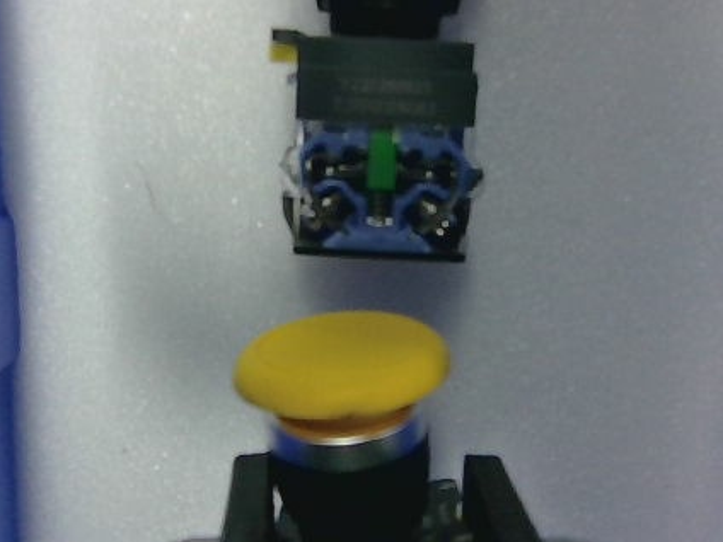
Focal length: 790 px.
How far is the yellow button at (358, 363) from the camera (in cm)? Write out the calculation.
True size ≈ 3.9 cm
Edges: (235, 372), (448, 358)
Size in the image = √((448 − 235)² + (372 − 358)²) = 213 px
Depth = focal length × true size / size in the image = 790 × 3.9 / 213 = 14.5 cm
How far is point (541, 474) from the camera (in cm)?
18.3
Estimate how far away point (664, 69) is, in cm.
17.0
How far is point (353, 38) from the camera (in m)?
0.14
